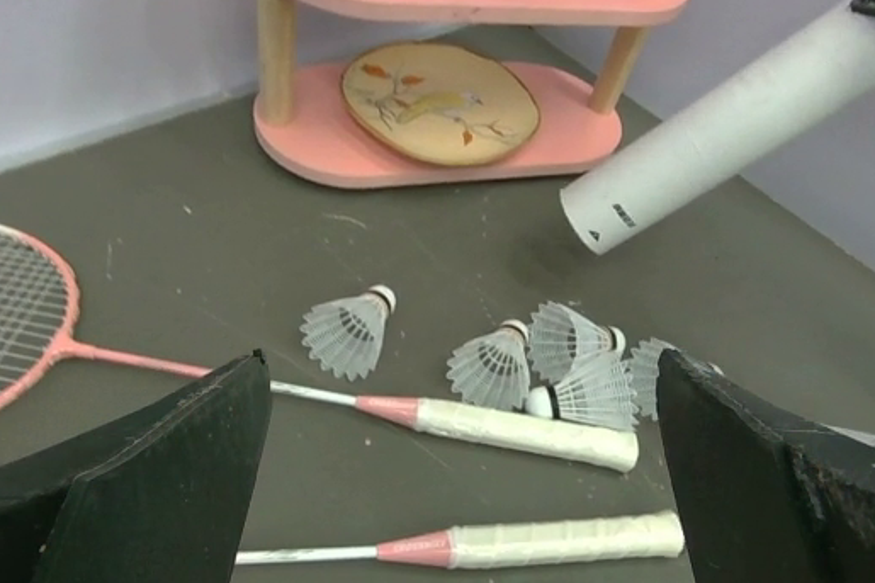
> Which vertical rule-of-thirds line is the long white tube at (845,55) farther from: right or left?
A) left
B) right
A) left
> If only the right half of the picture were blacked out, would the long white tube be mostly blacked out too?
A) yes
B) no
A) yes
> In a y-up frame laid over the photo, is the y component of the offset vector from the white shuttlecock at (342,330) toward the long white tube positive or negative?
A) negative
B) positive
B) positive
> Viewed upside down, would the white shuttlecock look lower in the photo than the long white tube?
A) no
B) yes
A) no
